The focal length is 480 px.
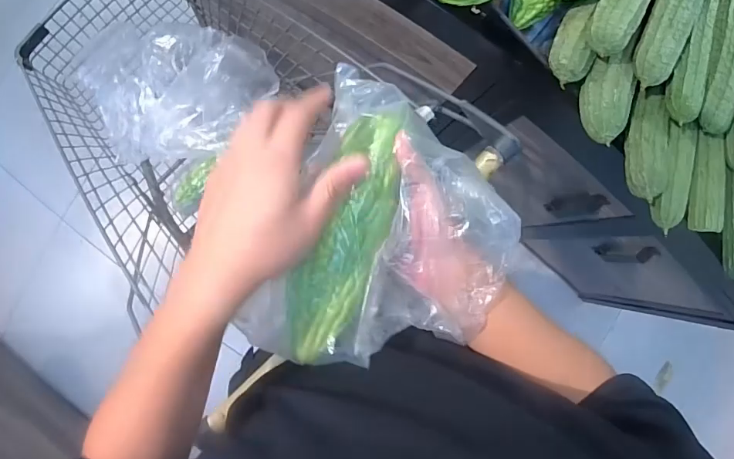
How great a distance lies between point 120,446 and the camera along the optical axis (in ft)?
0.950

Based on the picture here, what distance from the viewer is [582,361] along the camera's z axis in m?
0.377

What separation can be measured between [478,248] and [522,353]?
0.097 m

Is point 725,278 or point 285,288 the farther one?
point 725,278

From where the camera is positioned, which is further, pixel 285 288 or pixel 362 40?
pixel 362 40

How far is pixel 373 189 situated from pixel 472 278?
0.107 metres

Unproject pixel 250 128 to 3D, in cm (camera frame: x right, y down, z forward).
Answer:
(-7.8, -6.9, 30.9)

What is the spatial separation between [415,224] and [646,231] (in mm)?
689

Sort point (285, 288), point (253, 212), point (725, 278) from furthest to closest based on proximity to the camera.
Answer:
point (725, 278) > point (285, 288) > point (253, 212)

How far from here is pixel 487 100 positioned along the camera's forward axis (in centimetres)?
80.1

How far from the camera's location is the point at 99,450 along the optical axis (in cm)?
29.3

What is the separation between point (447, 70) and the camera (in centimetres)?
80.1

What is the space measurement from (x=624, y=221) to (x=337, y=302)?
724mm

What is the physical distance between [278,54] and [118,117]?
1.237 ft

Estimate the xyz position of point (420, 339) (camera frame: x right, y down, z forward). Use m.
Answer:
(0.048, 0.098, 0.416)

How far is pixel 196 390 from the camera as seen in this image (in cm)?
30.2

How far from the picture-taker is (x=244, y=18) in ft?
2.541

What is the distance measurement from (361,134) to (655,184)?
1.323 feet

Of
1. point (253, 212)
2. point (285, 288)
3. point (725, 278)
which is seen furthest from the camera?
point (725, 278)

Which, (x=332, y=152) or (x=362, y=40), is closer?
(x=332, y=152)

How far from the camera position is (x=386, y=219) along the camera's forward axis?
1.201 ft

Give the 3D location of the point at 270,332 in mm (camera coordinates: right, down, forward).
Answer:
(-79, 84, 374)

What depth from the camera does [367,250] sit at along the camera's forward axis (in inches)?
14.19
